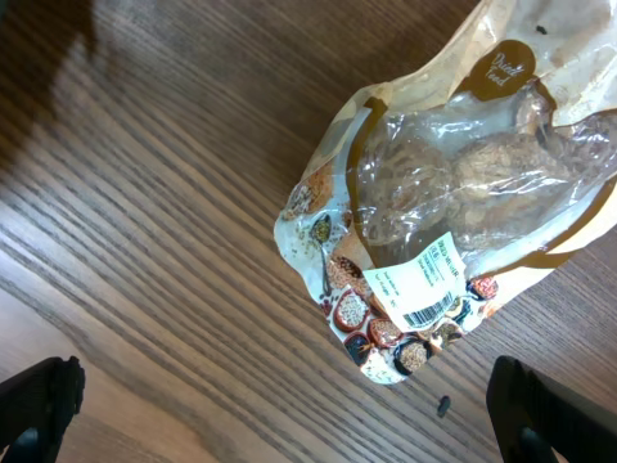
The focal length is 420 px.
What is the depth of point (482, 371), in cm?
21.7
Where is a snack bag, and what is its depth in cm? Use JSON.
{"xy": [487, 158], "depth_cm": 15.2}
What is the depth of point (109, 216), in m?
0.186
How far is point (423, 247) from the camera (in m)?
0.161
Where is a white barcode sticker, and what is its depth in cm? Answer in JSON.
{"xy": [418, 287], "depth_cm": 17.0}
